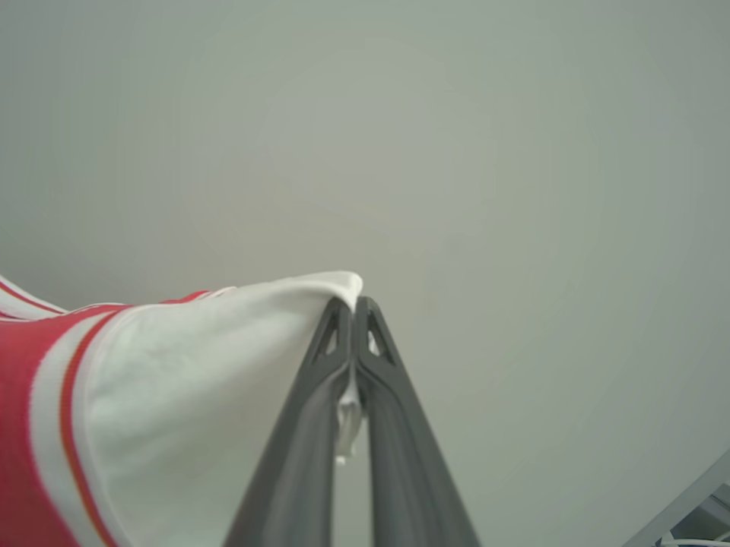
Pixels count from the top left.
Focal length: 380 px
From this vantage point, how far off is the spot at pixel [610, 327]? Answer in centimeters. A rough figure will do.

The spot at pixel [610, 327] sits about 37 cm away.

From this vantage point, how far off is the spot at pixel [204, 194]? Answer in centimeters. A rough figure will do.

The spot at pixel [204, 194] sits about 37 cm away.

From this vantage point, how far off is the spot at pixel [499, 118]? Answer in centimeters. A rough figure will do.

The spot at pixel [499, 118] sits about 33 cm away.

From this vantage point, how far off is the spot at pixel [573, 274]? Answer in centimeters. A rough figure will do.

The spot at pixel [573, 274] sits about 36 cm away.

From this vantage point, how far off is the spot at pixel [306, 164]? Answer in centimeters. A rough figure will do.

The spot at pixel [306, 164] sits about 35 cm away.

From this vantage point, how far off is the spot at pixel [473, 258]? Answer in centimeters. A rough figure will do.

The spot at pixel [473, 258] sits about 36 cm away.

